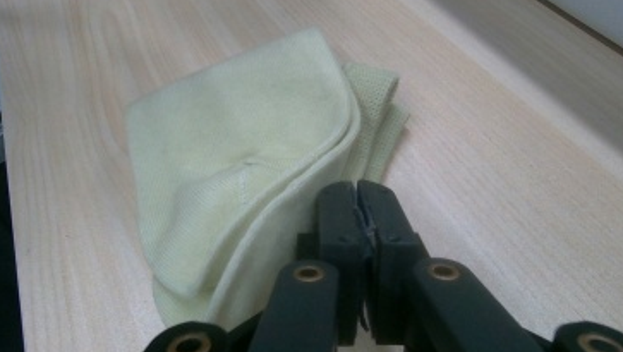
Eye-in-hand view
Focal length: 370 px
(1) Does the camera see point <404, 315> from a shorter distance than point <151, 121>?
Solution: yes
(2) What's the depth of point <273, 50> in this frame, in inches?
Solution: 5.2 inches
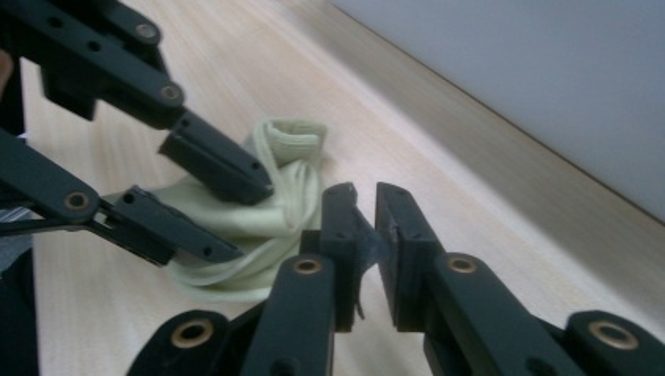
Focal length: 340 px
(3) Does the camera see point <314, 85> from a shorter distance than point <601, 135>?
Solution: no
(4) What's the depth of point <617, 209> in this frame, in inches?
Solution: 5.1 inches
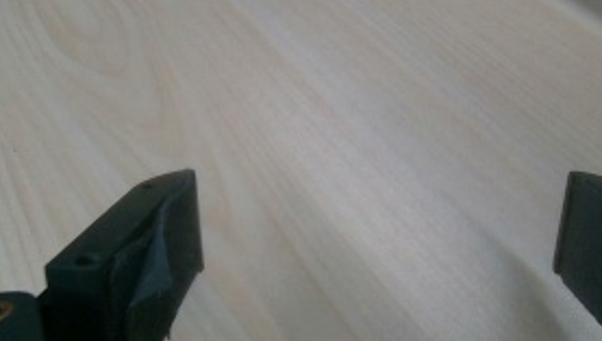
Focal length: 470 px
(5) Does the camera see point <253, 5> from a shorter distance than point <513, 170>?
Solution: no
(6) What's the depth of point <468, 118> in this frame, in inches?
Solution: 5.5 inches
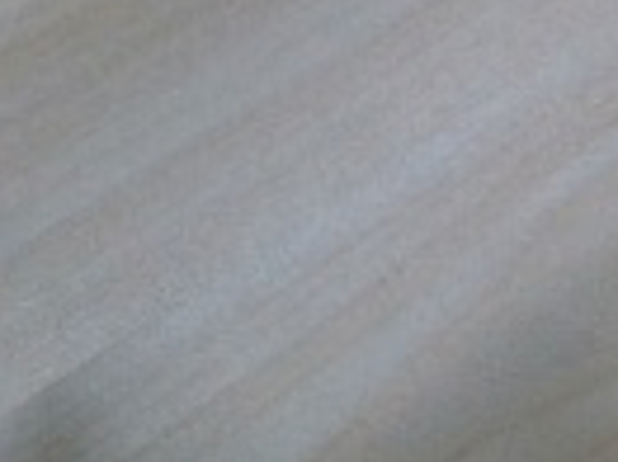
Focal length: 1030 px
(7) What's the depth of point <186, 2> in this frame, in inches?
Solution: 5.4 inches
